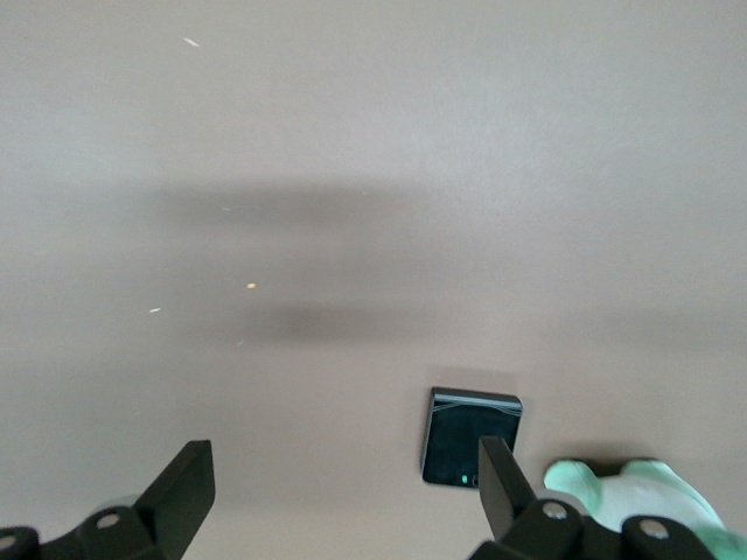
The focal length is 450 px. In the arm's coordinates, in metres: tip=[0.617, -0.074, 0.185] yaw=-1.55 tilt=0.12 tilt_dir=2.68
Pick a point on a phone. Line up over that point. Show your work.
Phone: at (459, 441)
Spot straight below the gripper: (373, 304)
Error right in the image: about 0.069 m
Error up in the image: about -0.114 m
Image right, in the arm's axes = (cos(yaw), sin(yaw)) = (cos(-1.55), sin(-1.55)) = (0.021, -1.000)
Image up, in the arm's axes = (-sin(yaw), cos(yaw)) = (1.000, 0.021)
Move = error right * image right + error up * image up = 0.069 * (0.021, -1.000) + (-0.114) * (1.000, 0.021) = (-0.113, -0.071) m
Target = tip + move = (0.617, -0.074) + (-0.113, -0.071) = (0.504, -0.145) m
Length of the move = sqrt((-0.113)^2 + (-0.071)^2) = 0.133 m
Lined up already (within 0.02 m)? 0.133 >= 0.02, so no
